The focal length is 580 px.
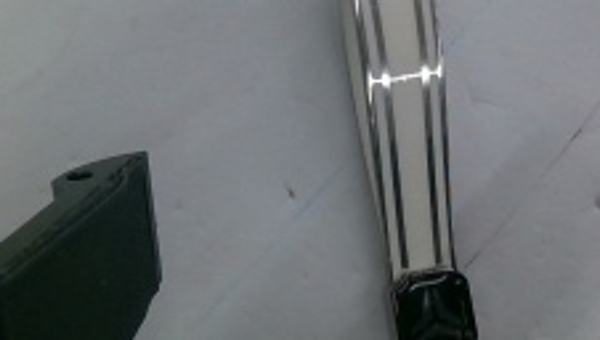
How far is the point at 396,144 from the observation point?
0.116 meters

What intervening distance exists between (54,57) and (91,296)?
7.1cm

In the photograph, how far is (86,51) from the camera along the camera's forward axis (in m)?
0.131

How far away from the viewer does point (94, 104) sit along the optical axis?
0.128 metres

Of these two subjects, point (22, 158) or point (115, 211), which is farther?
point (22, 158)

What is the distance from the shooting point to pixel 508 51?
134 mm

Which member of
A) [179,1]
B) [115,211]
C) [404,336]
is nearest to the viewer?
[115,211]

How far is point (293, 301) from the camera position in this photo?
0.398ft

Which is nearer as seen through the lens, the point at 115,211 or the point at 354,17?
the point at 115,211

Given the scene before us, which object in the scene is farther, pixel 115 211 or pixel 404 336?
pixel 404 336

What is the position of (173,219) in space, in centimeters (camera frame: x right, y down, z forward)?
(-2.6, 1.0, 12.4)

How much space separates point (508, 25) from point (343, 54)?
0.042 metres

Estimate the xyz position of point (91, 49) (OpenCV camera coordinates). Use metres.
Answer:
(-0.045, -0.027, 0.131)

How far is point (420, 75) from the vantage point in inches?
4.52

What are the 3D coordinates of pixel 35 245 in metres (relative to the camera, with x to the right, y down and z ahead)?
(-0.030, 0.009, 0.069)

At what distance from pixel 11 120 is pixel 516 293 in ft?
0.374

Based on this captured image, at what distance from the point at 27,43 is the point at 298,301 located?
0.266 feet

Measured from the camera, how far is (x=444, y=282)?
114mm

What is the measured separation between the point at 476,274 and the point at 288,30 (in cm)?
7.0

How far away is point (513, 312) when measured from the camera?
0.399 ft

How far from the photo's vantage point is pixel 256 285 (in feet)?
0.399

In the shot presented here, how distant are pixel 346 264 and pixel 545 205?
0.048 meters

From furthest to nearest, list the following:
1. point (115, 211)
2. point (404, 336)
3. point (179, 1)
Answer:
point (179, 1) → point (404, 336) → point (115, 211)
